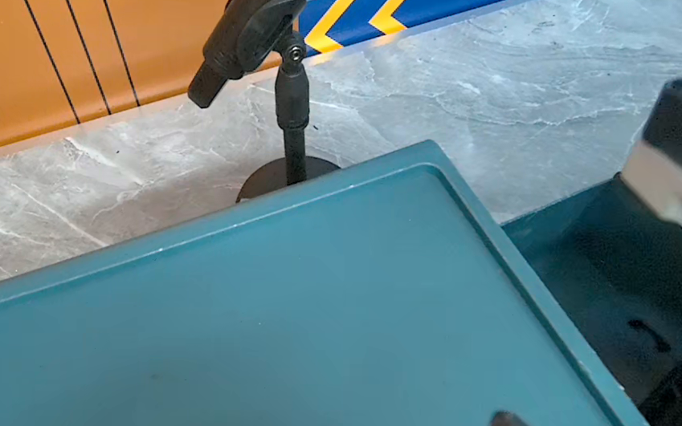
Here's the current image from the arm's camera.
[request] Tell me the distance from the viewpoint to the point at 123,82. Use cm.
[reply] 56.3 centimetres
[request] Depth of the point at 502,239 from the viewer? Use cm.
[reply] 20.3 centimetres
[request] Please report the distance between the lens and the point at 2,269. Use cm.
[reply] 44.5 centimetres
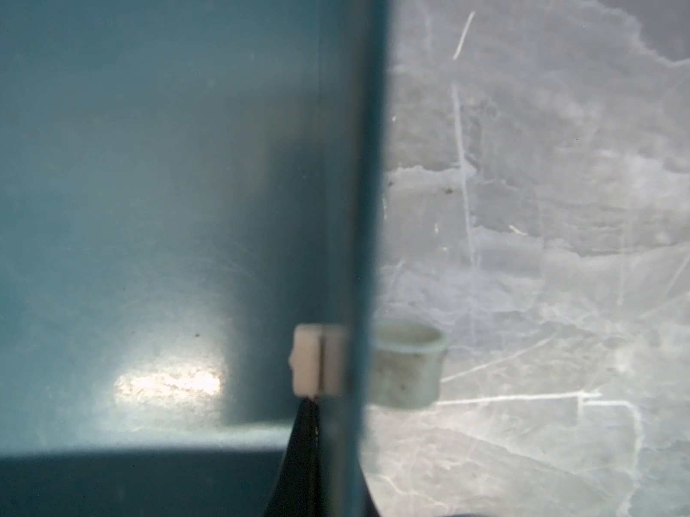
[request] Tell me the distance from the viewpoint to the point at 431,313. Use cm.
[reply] 10.0 centimetres
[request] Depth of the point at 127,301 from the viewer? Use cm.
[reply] 8.4 centimetres
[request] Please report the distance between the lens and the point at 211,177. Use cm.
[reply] 8.0 centimetres
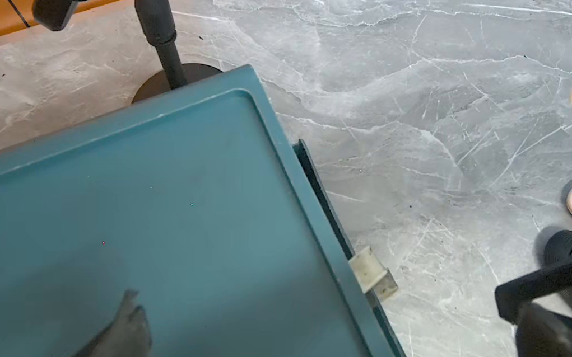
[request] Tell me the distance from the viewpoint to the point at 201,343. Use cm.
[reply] 13.5 centimetres
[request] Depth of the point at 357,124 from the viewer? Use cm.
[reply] 41.2 centimetres
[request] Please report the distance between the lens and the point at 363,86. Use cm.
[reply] 43.3 centimetres
